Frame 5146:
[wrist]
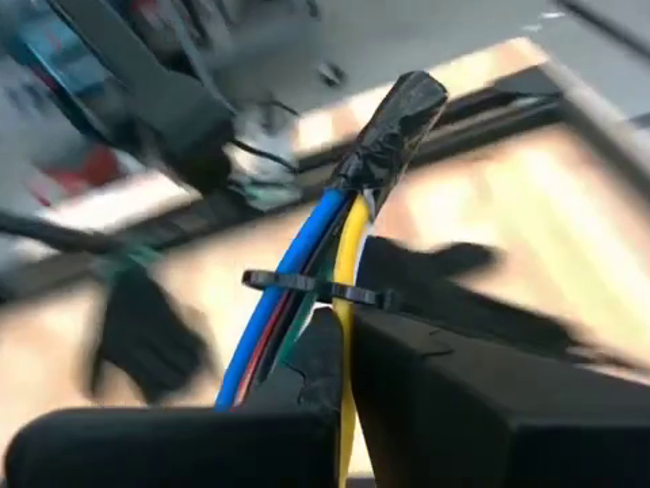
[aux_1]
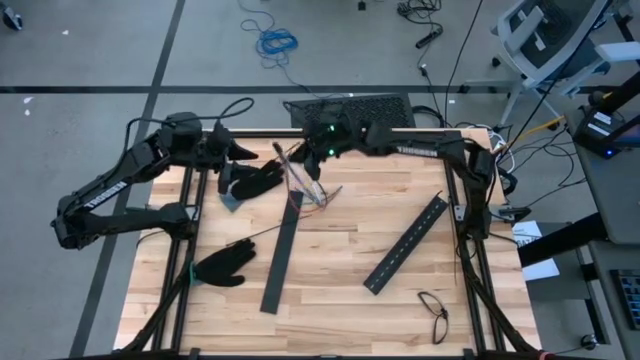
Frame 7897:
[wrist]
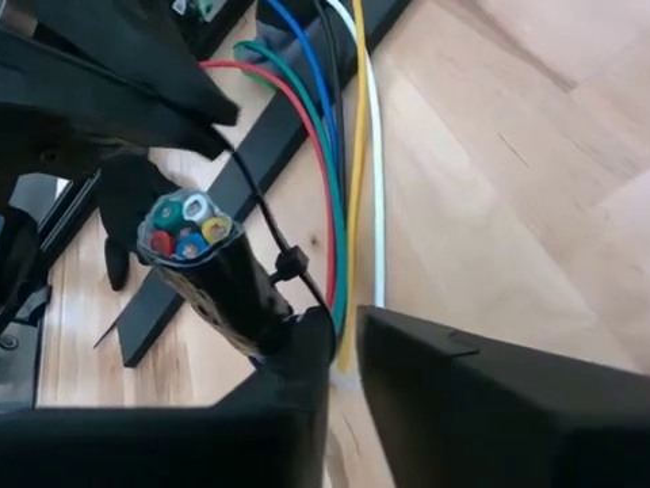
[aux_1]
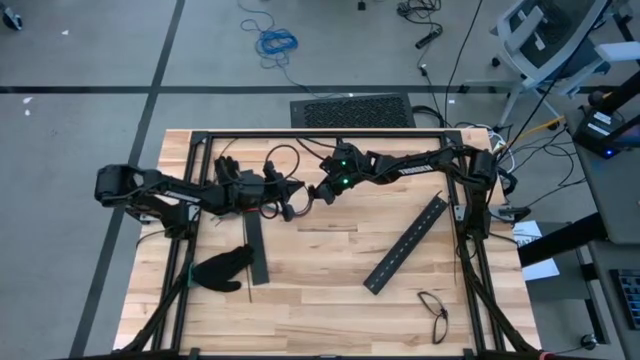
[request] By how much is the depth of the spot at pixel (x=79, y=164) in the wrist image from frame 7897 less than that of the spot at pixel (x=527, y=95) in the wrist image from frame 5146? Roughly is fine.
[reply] 0.3 metres
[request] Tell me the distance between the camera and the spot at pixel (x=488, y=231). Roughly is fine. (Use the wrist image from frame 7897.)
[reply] roughly 0.2 metres
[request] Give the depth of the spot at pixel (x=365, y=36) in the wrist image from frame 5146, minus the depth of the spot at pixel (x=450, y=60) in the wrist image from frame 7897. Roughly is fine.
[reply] 2.3 metres
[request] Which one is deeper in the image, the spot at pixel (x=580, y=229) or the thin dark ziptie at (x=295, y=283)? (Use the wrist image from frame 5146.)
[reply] the spot at pixel (x=580, y=229)
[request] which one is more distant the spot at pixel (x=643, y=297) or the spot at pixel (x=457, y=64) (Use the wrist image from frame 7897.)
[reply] the spot at pixel (x=457, y=64)
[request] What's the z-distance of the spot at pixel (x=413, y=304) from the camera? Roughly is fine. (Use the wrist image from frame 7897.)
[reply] roughly 0.2 metres
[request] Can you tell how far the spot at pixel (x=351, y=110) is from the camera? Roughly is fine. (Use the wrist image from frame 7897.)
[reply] roughly 0.3 metres
